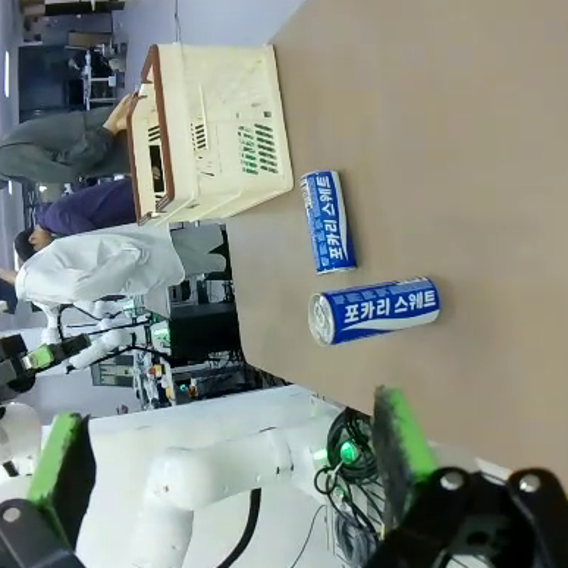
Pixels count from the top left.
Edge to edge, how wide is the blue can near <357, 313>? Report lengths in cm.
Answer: 5 cm.
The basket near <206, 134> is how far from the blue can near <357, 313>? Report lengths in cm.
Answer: 41 cm.
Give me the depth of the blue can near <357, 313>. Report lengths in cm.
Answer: 50 cm.
